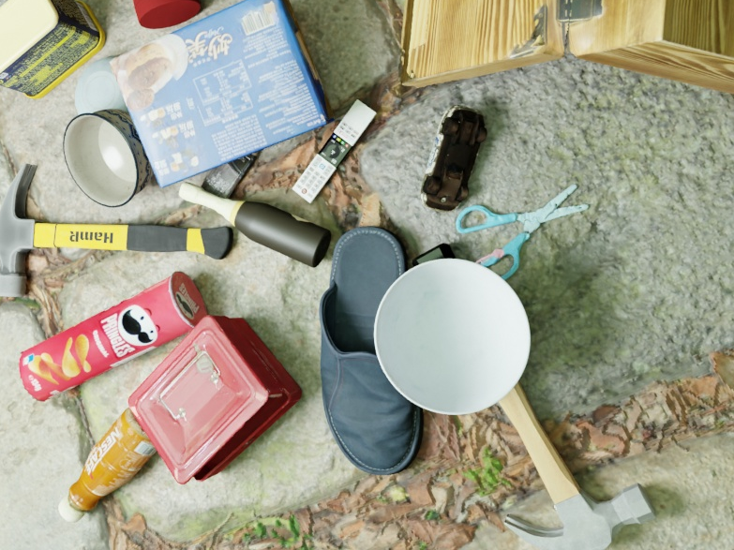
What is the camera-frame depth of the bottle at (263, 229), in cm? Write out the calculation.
Edge pixels: (179, 186), (326, 253)
Actual size across the line of sight ≈ 18.3 cm
Size in pixels = √((326 − 179)² + (253 − 186)²) = 162 px
Focal length ≈ 860 px
Distance from the camera = focal length × actual size / size in pixels = 860 × 18.3 / 162 = 97.1 cm
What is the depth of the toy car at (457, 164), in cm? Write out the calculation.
Edge pixels: (470, 107), (437, 209)
Actual size across the line of sight ≈ 11.2 cm
Size in pixels = √((470 − 437)² + (209 − 107)²) = 107 px
Distance from the camera = focal length × actual size / size in pixels = 860 × 11.2 / 107 = 90.0 cm
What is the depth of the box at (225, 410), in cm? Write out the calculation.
Edge pixels: (154, 447), (266, 346)
Actual size across the line of sight ≈ 17.0 cm
Size in pixels = √((266 − 154)² + (447 − 346)²) = 151 px
Distance from the camera = focal length × actual size / size in pixels = 860 × 17.0 / 151 = 96.8 cm
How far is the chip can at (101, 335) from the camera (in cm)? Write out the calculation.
Edge pixels: (23, 385), (200, 293)
Actual size across the line of sight ≈ 23.8 cm
Size in pixels = √((200 − 23)² + (385 − 293)²) = 199 px
Distance from the camera = focal length × actual size / size in pixels = 860 × 23.8 / 199 = 102.9 cm
